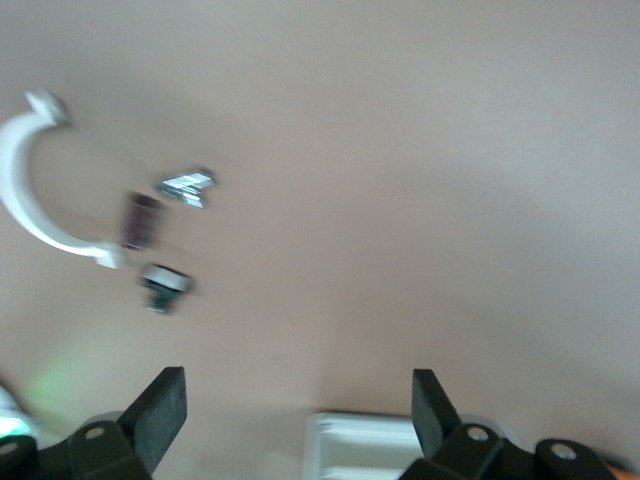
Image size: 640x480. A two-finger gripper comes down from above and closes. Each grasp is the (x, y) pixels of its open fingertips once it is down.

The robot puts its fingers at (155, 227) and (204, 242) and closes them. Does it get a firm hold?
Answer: No

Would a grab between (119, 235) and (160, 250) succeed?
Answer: Yes

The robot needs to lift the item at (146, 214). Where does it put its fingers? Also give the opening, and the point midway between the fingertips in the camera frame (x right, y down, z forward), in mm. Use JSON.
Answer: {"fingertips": [[125, 216], [163, 229]], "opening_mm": 46, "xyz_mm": [-211, -25, 457]}

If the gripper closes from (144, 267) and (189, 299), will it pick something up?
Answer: Yes

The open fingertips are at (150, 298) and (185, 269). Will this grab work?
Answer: No

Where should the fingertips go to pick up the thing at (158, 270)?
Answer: [[141, 269], [191, 300]]

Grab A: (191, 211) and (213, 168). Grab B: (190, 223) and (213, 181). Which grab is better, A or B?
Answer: A

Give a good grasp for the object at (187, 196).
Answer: [[191, 216], [207, 160]]

